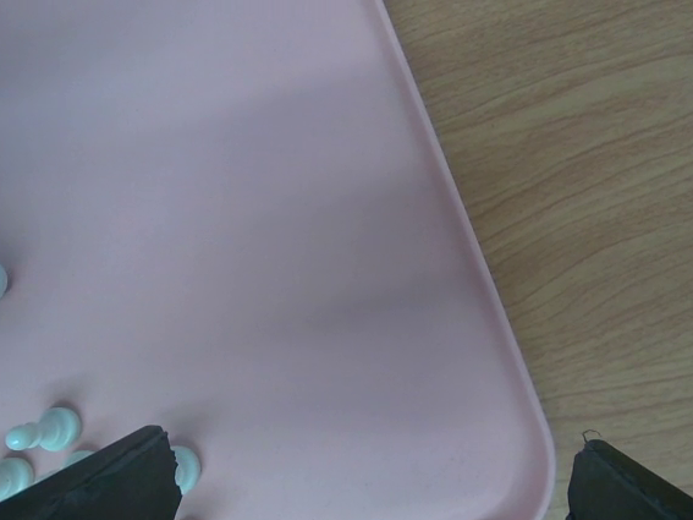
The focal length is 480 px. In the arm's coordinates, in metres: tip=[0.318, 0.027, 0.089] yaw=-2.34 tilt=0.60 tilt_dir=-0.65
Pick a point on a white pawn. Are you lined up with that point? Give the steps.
White pawn: at (56, 431)
Spot straight below the gripper: (394, 419)
Offset right in the image ≈ -0.125 m
Offset up in the image ≈ -0.006 m
Image right, in the arm's axes = (cos(yaw), sin(yaw)) = (cos(-2.34), sin(-2.34)) = (-0.696, -0.718)
Image up, in the arm's axes = (-sin(yaw), cos(yaw)) = (0.718, -0.696)
Move = offset right * image right + offset up * image up = -0.125 * (-0.696, -0.718) + (-0.006) * (0.718, -0.696) = (0.083, 0.094) m
New position = tip + move = (0.318, 0.027) + (0.083, 0.094) = (0.401, 0.121) m
Distance to move = sqrt(0.083^2 + 0.094^2) = 0.125 m
Lined up (within 0.02 m)? 0.125 >= 0.02, so no
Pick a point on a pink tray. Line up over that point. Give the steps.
Pink tray: at (221, 213)
Spot straight below the gripper: (394, 419)
Offset right in the image ≈ -0.067 m
Offset up in the image ≈ 0.077 m
Image right, in the arm's axes = (cos(yaw), sin(yaw)) = (cos(-2.34), sin(-2.34)) = (-0.696, -0.718)
Image up, in the arm's axes = (-sin(yaw), cos(yaw)) = (0.718, -0.696)
Move = offset right * image right + offset up * image up = -0.067 * (-0.696, -0.718) + 0.077 * (0.718, -0.696) = (0.102, -0.005) m
New position = tip + move = (0.318, 0.027) + (0.102, -0.005) = (0.420, 0.022) m
Distance to move = sqrt(0.102^2 + (-0.005)^2) = 0.102 m
Lined up already (within 0.02 m)? 0.102 >= 0.02, so no
